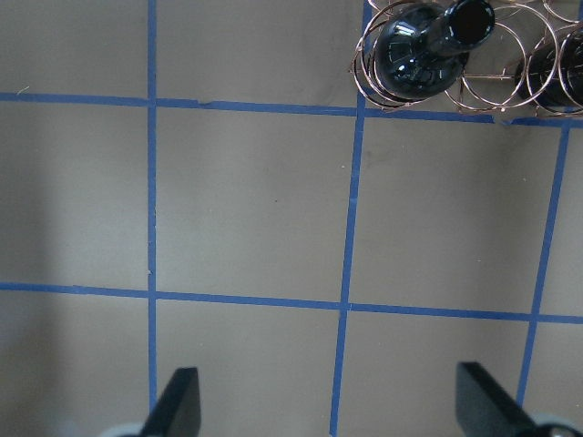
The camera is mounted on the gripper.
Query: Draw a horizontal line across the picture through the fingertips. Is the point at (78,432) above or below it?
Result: Below
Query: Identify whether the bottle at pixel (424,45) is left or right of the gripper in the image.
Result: Right
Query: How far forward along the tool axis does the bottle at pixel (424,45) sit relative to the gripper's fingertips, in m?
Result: Around 0.136 m
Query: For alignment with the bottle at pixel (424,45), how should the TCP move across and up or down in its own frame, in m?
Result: 0.075 m to the right; 0.163 m up
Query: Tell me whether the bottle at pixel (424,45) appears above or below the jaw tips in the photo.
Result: Above
